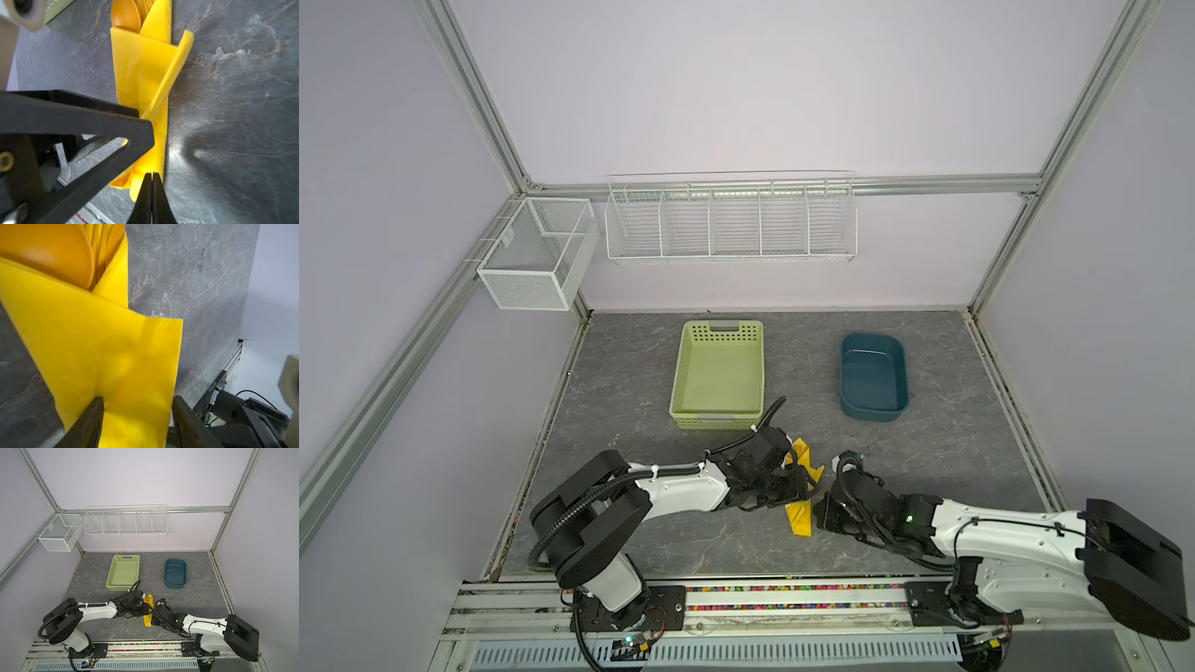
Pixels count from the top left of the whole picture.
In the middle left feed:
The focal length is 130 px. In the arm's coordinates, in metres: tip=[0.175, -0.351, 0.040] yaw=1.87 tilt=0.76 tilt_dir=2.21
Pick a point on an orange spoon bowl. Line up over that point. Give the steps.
Orange spoon bowl: pixel (37, 250)
Spot straight below the gripper: (112, 386)
Error right in the image ≈ -0.042 m
Error up in the image ≈ 0.091 m
Image right, in the arm's axes = (cos(yaw), sin(yaw)) = (cos(1.87), sin(1.87)) = (-0.295, 0.956)
Image up, in the arm's axes = (-sin(yaw), cos(yaw)) = (-0.956, -0.295)
Move = error right × image right + error up × image up = -0.042 × (-0.295, 0.956) + 0.091 × (-0.956, -0.295) = (-0.075, -0.067) m
New position = tip + move = (0.175, -0.351) + (-0.075, -0.067) = (0.100, -0.418) m
Length of the move = √((-0.075)² + (-0.067)²) = 0.101 m
Lined up to begin with (within 0.02 m)? 0.101 ≥ 0.02, so no
